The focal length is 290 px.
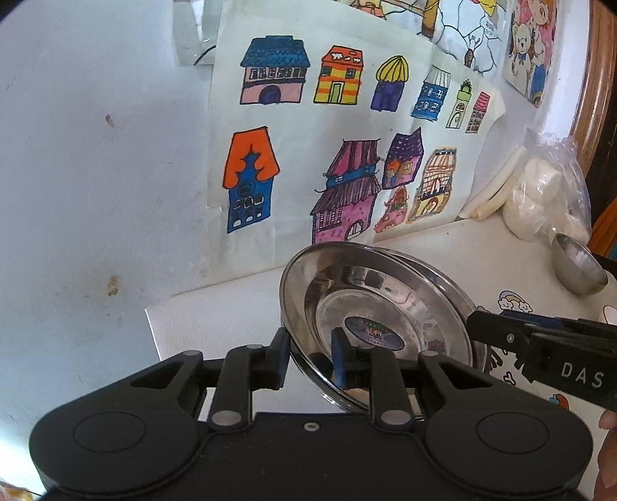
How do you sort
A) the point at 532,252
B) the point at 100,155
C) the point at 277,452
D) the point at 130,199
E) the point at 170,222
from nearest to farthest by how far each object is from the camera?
the point at 277,452, the point at 100,155, the point at 130,199, the point at 170,222, the point at 532,252

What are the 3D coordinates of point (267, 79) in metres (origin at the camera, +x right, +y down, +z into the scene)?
(-0.028, -0.120, 0.156)

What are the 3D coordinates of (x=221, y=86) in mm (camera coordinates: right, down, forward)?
(-54, -109, 144)

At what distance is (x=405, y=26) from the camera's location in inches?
6.67

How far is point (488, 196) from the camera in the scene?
414 millimetres

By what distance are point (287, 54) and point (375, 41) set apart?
0.078 meters

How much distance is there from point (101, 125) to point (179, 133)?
0.168 ft

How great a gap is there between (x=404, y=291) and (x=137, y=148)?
0.223m

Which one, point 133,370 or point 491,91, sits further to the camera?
point 491,91

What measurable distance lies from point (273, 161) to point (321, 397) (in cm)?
16.9

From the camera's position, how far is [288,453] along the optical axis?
0.050 metres

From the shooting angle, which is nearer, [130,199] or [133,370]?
[130,199]

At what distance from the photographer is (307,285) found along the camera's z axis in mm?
203

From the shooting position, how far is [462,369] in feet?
0.264

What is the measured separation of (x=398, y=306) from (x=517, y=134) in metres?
0.442

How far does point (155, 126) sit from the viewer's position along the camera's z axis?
13.9 cm

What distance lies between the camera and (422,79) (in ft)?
0.691

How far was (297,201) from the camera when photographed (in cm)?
23.7

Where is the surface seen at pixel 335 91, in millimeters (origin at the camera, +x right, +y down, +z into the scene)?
(18, -130, 186)

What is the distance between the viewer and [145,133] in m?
0.138

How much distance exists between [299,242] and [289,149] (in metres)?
0.094

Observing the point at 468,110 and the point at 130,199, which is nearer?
the point at 130,199

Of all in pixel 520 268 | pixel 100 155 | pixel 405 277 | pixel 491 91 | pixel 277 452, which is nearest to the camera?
pixel 277 452
